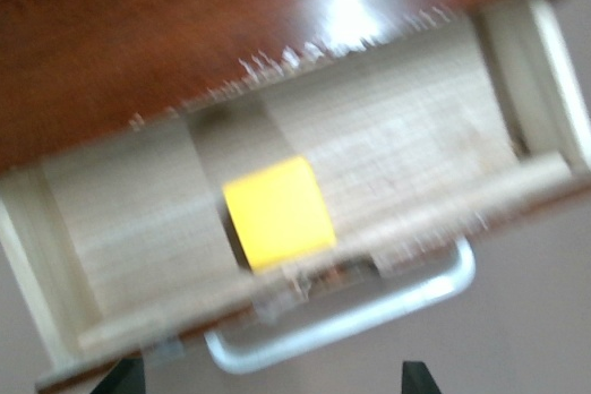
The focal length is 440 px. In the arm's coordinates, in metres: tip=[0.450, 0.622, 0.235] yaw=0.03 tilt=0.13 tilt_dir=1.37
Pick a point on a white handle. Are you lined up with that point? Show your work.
White handle: pixel (239, 360)
Going straight down, the gripper lands at: (285, 279)
Gap right in the picture ~ -0.031 m
Gap up in the picture ~ -0.043 m
Picture right, in the arm's axes = (cos(yaw), sin(yaw)) = (cos(0.03), sin(0.03)) = (1.000, 0.030)
Picture up, in the arm's axes = (-sin(yaw), cos(yaw)) = (-0.030, 1.000)
Move = gap right * picture right + gap up * picture up = -0.031 * (1.000, 0.030) + (-0.043) * (-0.030, 1.000) = (-0.030, -0.044) m
Target = tip + move = (0.450, 0.622) + (-0.030, -0.044) = (0.420, 0.578) m
Distance to move = sqrt((-0.030)**2 + (-0.044)**2) = 0.053 m
Lined up (within 0.02 m)? 0.053 >= 0.02, so no
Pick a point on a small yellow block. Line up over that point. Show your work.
Small yellow block: pixel (276, 207)
Going straight down, the gripper lands at: (285, 279)
Gap right in the picture ~ -0.001 m
Gap up in the picture ~ 0.063 m
Picture right, in the arm's axes = (cos(yaw), sin(yaw)) = (cos(0.03), sin(0.03)) = (1.000, 0.030)
Picture up, in the arm's axes = (-sin(yaw), cos(yaw)) = (-0.030, 1.000)
Move = gap right * picture right + gap up * picture up = -0.001 * (1.000, 0.030) + 0.063 * (-0.030, 1.000) = (-0.003, 0.063) m
Target = tip + move = (0.450, 0.622) + (-0.003, 0.063) = (0.447, 0.685) m
Distance to move = sqrt((-0.003)**2 + 0.063**2) = 0.063 m
Lined up to begin with (within 0.02 m)? 0.063 >= 0.02, so no
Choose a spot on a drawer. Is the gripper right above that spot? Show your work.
Drawer: pixel (447, 131)
Going straight down, the gripper lands at: (285, 279)
Gap right in the picture ~ 0.108 m
Gap up in the picture ~ 0.111 m
Picture right, in the arm's axes = (cos(yaw), sin(yaw)) = (cos(0.03), sin(0.03)) = (1.000, 0.030)
Picture up, in the arm's axes = (-sin(yaw), cos(yaw)) = (-0.030, 1.000)
Move = gap right * picture right + gap up * picture up = 0.108 * (1.000, 0.030) + 0.111 * (-0.030, 1.000) = (0.105, 0.114) m
Target = tip + move = (0.450, 0.622) + (0.105, 0.114) = (0.555, 0.736) m
Distance to move = sqrt(0.105**2 + 0.114**2) = 0.155 m
Lined up (within 0.02 m)? 0.155 >= 0.02, so no
